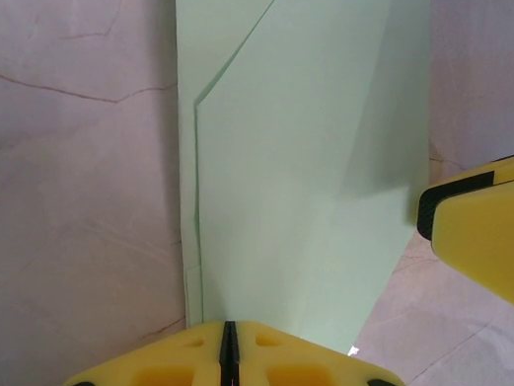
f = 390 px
Centering the tool tip on the paper seen at x=313, y=117 calls for a sideways translation of 0.02m right.
Depth-wise, along the approach, the paper seen at x=313, y=117 lies in front of the fingers by 0.03m.
